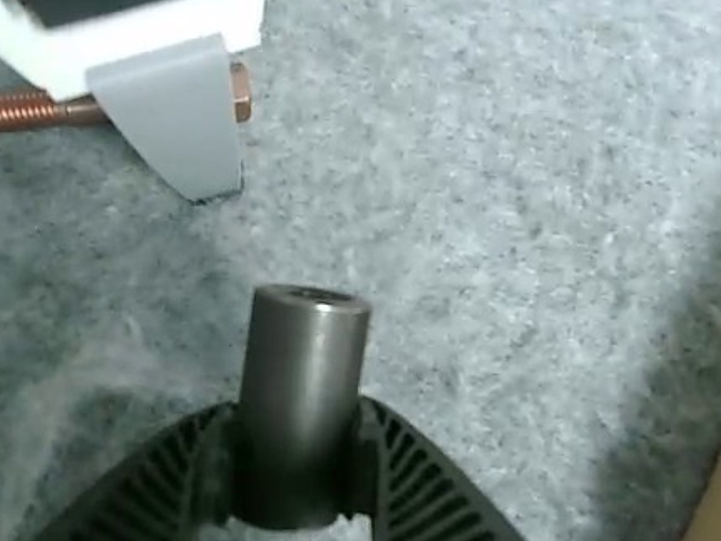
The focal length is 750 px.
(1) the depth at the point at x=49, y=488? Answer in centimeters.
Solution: About 15.1 cm
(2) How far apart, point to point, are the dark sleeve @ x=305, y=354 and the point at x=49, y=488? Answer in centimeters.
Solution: About 6.9 cm
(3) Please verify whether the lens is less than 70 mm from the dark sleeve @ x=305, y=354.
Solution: No
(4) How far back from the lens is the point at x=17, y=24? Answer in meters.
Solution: About 0.111 m
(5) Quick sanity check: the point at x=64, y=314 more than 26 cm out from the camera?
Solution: No
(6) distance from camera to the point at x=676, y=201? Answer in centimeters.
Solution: About 23.3 cm
